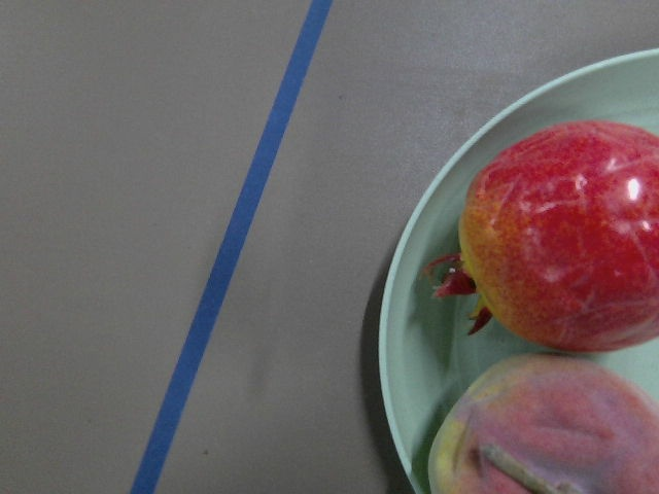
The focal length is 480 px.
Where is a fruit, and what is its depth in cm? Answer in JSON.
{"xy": [559, 226], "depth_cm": 15.0}
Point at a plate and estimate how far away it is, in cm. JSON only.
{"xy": [430, 360], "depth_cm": 19.9}
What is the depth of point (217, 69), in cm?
23.5
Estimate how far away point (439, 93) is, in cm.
22.8
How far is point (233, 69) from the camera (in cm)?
23.5
